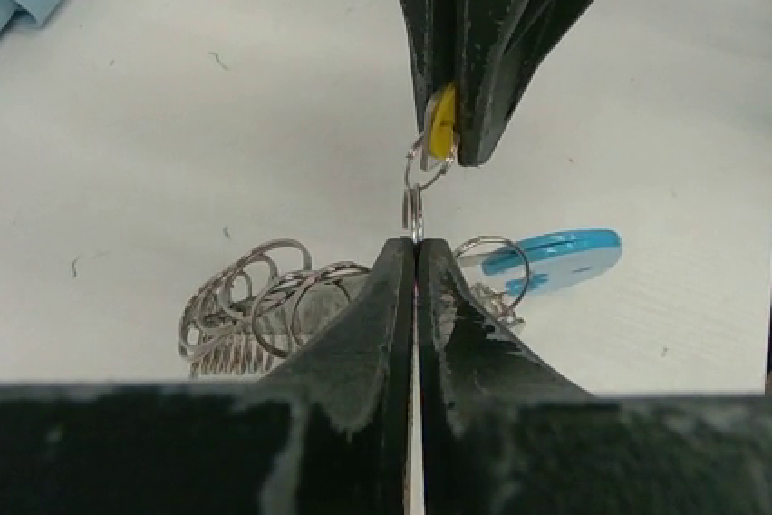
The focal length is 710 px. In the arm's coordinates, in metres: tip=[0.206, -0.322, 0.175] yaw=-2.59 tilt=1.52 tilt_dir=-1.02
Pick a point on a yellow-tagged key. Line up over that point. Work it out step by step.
Yellow-tagged key: at (441, 116)
Going straight down, the gripper lands at: (417, 454)
Error right in the picture ≈ 0.006 m
Error up in the picture ≈ 0.028 m
Picture right, in the arm's axes = (cos(yaw), sin(yaw)) = (cos(-2.59), sin(-2.59)) = (-0.852, -0.524)
Picture up, in the arm's axes = (-sin(yaw), cos(yaw)) = (0.524, -0.852)
Move = error right · picture right + error up · picture up = 0.006 · (-0.852, -0.524) + 0.028 · (0.524, -0.852) = (0.010, -0.027) m
Target = tip + move = (0.206, -0.322) + (0.010, -0.027) = (0.216, -0.349) m
Length of the move = √(0.010² + (-0.027)²) = 0.029 m
Lined up to begin with (within 0.02 m)? 0.029 ≥ 0.02, so no
